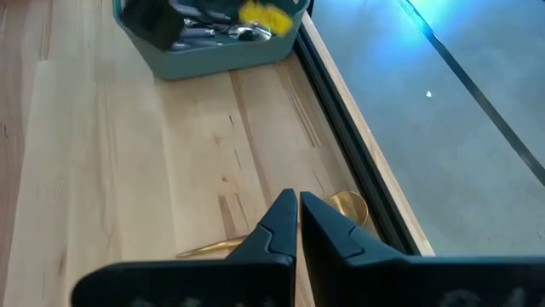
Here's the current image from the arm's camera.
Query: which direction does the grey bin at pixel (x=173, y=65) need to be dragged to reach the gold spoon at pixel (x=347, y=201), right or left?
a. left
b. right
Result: b
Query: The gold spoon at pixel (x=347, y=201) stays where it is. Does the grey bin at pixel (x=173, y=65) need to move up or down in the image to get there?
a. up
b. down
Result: b
